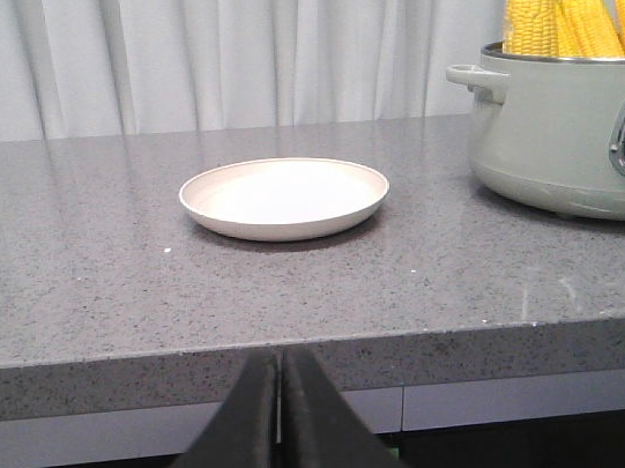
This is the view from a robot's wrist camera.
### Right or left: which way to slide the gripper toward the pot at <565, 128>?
right

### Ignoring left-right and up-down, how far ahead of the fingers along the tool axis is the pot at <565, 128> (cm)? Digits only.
35.1

